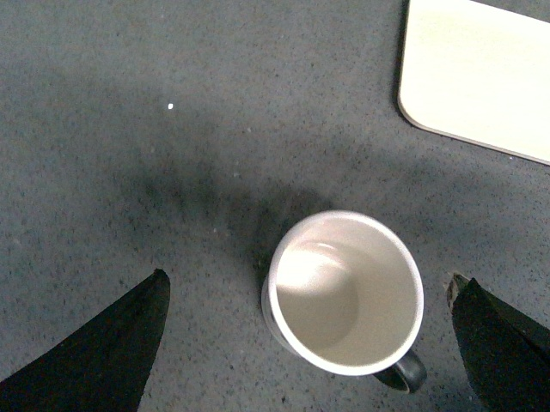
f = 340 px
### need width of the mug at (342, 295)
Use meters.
Roughly 0.090 meters.

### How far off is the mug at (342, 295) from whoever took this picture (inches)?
Roughly 10.8 inches.

